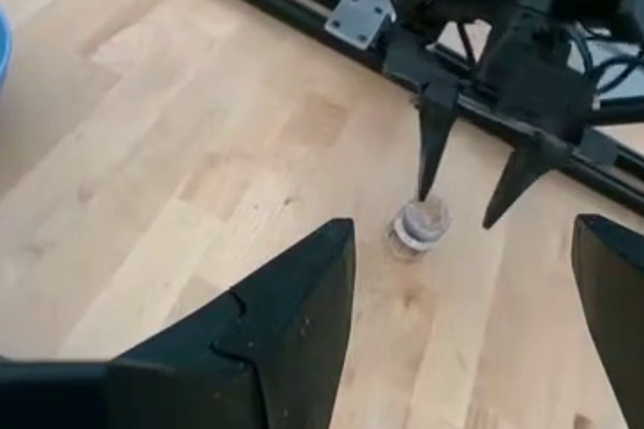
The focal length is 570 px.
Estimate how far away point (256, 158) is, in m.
0.50
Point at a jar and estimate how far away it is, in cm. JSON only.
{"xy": [420, 226], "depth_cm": 46.4}
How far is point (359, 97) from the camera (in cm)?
58.5
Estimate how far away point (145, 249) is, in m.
0.42
